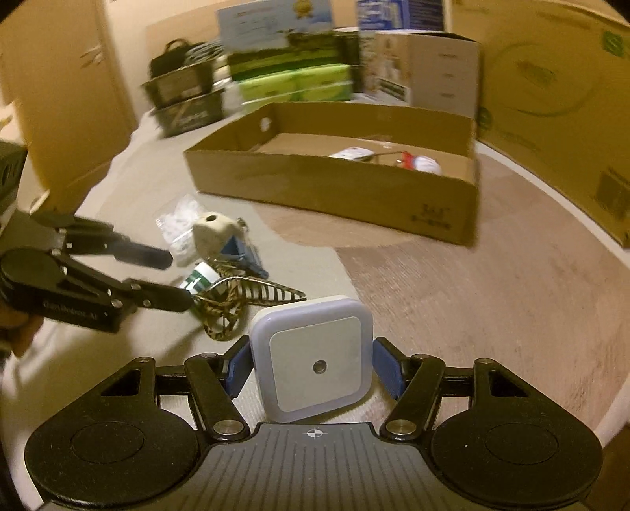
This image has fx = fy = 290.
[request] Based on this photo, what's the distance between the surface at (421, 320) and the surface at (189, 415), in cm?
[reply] 17.2
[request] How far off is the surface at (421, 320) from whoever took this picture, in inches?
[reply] 8.0
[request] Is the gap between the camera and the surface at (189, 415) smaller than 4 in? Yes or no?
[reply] no
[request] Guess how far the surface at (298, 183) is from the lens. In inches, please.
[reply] 11.2
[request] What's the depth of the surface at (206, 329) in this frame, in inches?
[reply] 8.4
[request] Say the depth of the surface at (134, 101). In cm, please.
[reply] 132.8
